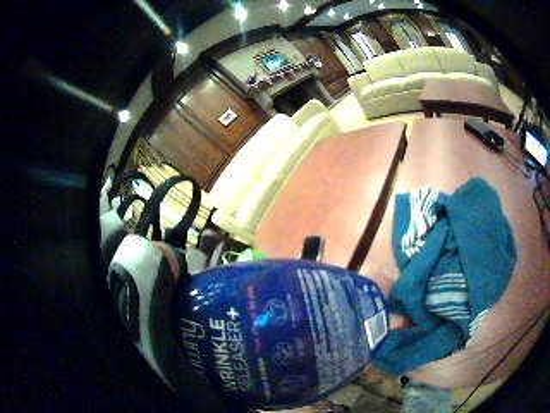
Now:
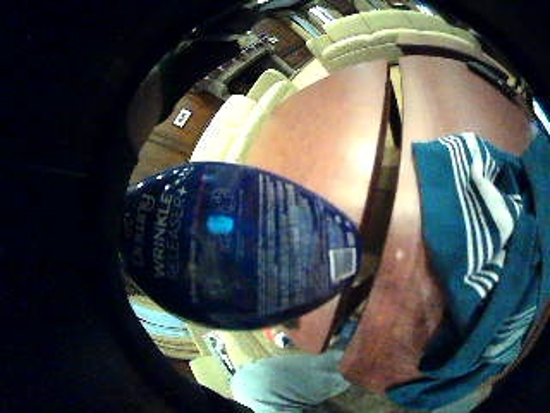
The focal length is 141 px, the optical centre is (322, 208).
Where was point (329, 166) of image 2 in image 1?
[353, 197]
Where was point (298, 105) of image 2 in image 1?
[338, 147]
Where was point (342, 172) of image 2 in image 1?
[360, 203]
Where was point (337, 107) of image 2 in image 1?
[365, 159]
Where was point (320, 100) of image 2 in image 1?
[355, 149]
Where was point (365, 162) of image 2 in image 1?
[373, 199]
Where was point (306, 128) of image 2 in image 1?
[343, 169]
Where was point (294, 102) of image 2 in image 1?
[335, 143]
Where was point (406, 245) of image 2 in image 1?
[385, 240]
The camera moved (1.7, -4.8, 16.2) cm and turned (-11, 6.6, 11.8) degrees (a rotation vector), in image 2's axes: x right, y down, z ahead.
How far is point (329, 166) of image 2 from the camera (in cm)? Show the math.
Same point in image 1: (353, 197)
Lens distortion: small
With the camera's turn undone = (353, 197) rotated by (11, -6.6, -11.8) degrees = (331, 165)
Shift in x = 331 - 329 = 2 px, too small to triangulate
Depth by eye ≈ 22.7 cm
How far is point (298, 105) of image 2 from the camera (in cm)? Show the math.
Same point in image 1: (338, 147)
Lens distortion: too large to triangulate
Depth by eye ≈ 39.0 cm
